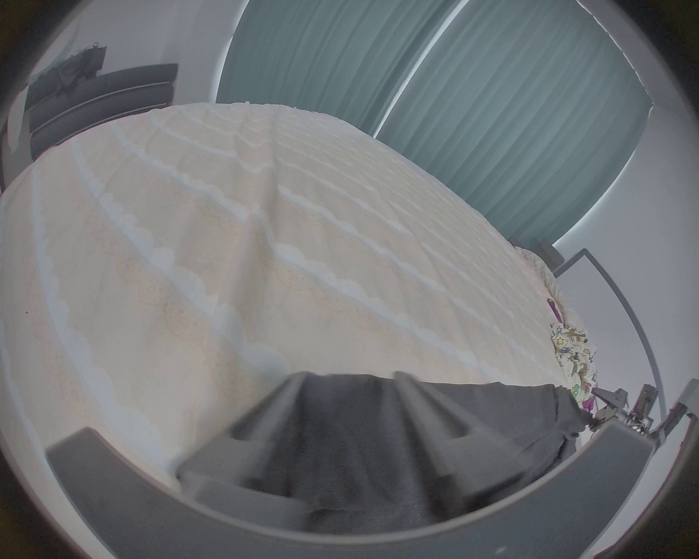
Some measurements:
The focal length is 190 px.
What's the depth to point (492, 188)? 112.9 cm
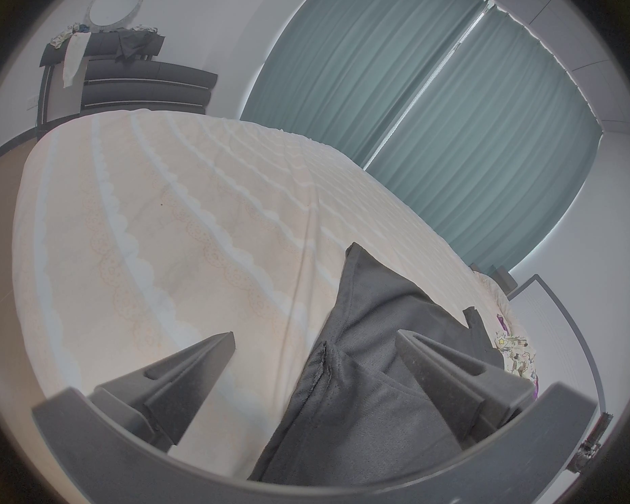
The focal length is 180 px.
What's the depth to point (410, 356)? 7.5 cm
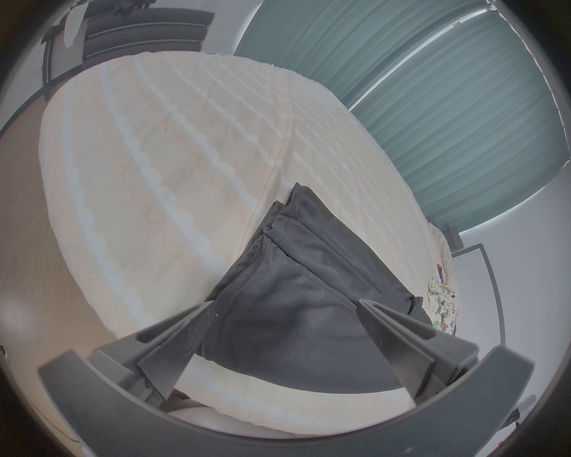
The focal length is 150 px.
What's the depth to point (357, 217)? 30.2 cm
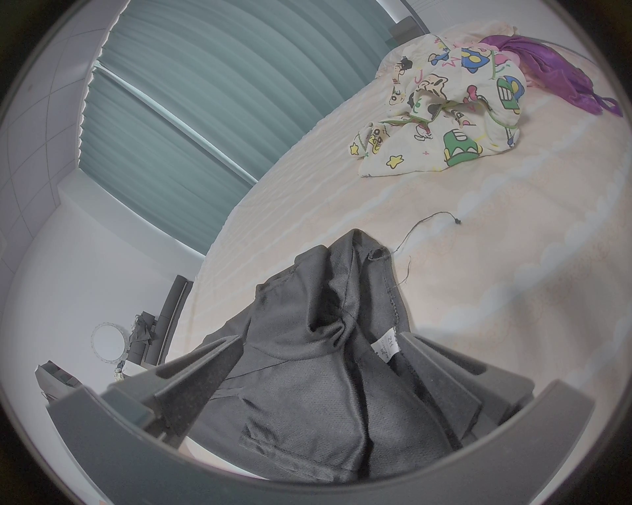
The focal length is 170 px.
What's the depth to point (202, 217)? 180.7 cm
